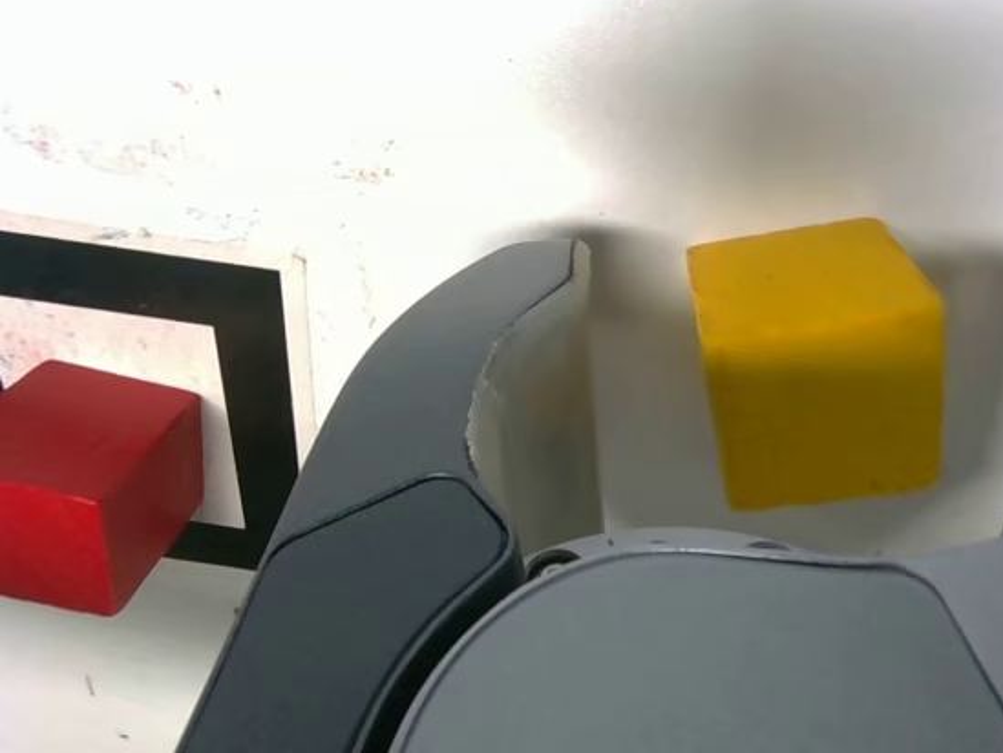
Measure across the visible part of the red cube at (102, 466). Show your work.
True size: about 5.9 cm
Edge pixels: (102, 371), (102, 615)
Apparent size = 615 - 371 = 244 px
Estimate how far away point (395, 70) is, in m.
0.142
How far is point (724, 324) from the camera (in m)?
0.126
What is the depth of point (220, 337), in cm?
17.6
